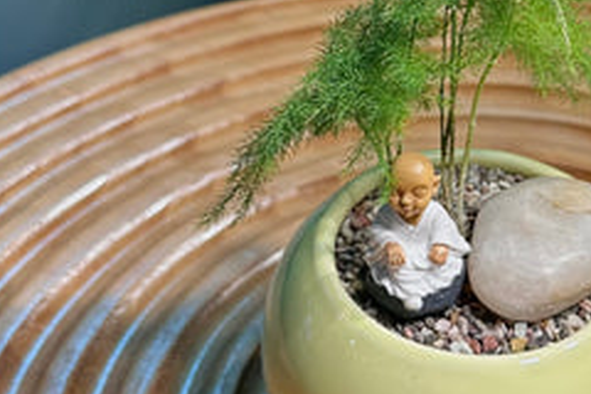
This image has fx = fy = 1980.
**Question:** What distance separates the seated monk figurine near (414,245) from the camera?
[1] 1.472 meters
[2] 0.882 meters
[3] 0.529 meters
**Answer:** 3

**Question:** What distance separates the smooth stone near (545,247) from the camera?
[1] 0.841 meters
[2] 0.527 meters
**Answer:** 2

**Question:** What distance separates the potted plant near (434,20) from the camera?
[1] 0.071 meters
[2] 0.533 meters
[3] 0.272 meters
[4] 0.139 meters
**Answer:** 2

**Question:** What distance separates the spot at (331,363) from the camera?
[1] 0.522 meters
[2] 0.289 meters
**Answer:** 1

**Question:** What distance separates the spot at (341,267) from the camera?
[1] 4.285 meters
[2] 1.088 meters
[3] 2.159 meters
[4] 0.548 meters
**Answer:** 4

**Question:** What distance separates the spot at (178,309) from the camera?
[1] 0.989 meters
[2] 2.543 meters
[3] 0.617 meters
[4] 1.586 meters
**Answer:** 3

